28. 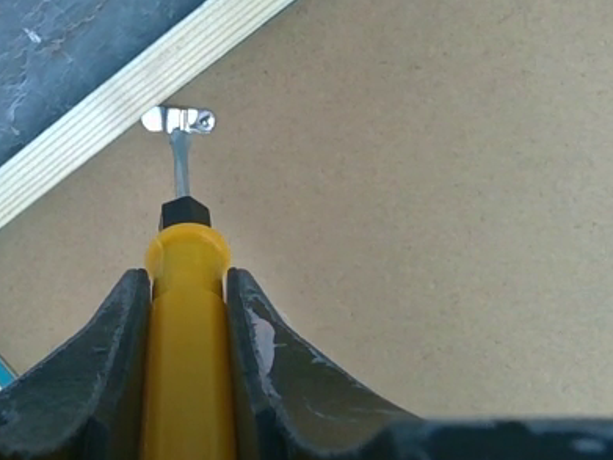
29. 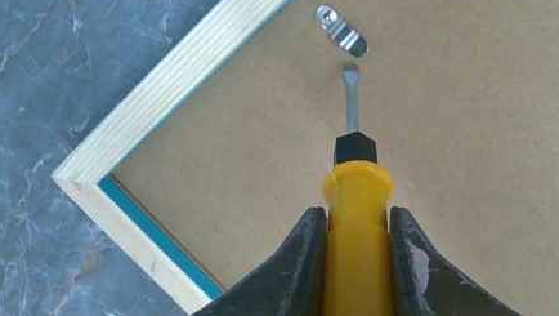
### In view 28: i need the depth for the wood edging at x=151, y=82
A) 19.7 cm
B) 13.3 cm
A)

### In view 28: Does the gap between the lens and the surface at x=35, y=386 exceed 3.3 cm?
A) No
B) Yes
B)

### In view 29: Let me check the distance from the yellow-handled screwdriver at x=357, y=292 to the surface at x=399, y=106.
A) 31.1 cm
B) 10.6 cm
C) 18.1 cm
B)

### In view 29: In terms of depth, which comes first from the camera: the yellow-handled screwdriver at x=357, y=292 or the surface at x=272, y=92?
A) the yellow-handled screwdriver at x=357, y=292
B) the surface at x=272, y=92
A)

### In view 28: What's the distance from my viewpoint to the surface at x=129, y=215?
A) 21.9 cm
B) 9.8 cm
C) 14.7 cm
A)

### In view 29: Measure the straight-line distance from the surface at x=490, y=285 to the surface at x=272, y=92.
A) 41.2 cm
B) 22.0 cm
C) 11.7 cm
C)

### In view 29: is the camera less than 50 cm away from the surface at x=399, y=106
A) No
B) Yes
B)

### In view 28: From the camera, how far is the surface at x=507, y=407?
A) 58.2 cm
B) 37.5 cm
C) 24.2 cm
C)

